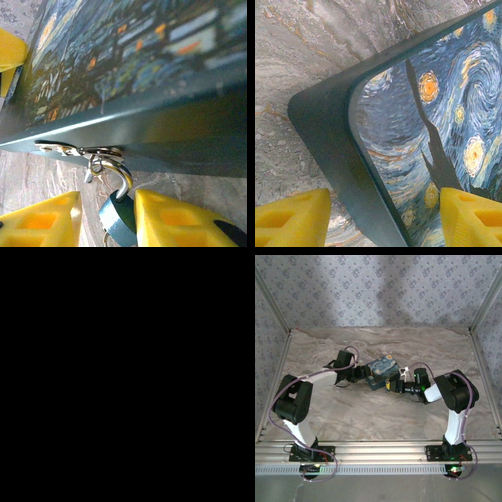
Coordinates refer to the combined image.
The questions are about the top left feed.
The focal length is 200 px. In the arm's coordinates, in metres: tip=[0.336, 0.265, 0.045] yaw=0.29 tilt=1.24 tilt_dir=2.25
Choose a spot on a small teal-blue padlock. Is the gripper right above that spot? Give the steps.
Small teal-blue padlock: at (118, 221)
Going straight down, the gripper lands at: (110, 200)
Error right in the picture ≈ 0.003 m
Error up in the picture ≈ -0.009 m
Picture right, in the arm's axes = (cos(yaw), sin(yaw)) = (cos(0.29), sin(0.29)) = (0.958, 0.286)
Picture up, in the arm's axes = (-sin(yaw), cos(yaw)) = (-0.286, 0.958)
Move = error right × picture right + error up × picture up = 0.003 × (0.958, 0.286) + (-0.009) × (-0.286, 0.958) = (0.005, -0.008) m
New position = tip + move = (0.336, 0.265) + (0.005, -0.008) = (0.341, 0.257) m
Length of the move = √(0.005² + (-0.008)²) = 0.009 m
Lined up (within 0.02 m)? 0.009 < 0.02, so yes
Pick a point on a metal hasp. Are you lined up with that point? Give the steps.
Metal hasp: at (79, 150)
Going straight down, the gripper lands at: (110, 200)
Error right in the picture ≈ 0.019 m (as if seen from straight overhead; perspective puts the point's pixel left of the landing spot)
Error up in the picture ≈ 0.008 m
Picture right, in the arm's axes = (cos(yaw), sin(yaw)) = (cos(0.29), sin(0.29)) = (0.958, 0.286)
Picture up, in the arm's axes = (-sin(yaw), cos(yaw)) = (-0.286, 0.958)
Move = error right × picture right + error up × picture up = 0.019 × (0.958, 0.286) + 0.008 × (-0.286, 0.958) = (0.016, 0.013) m
New position = tip + move = (0.336, 0.265) + (0.016, 0.013) = (0.352, 0.278) m
Length of the move = √(0.016² + 0.013²) = 0.021 m
Lined up (within 0.02 m)? 0.021 ≥ 0.02, so no
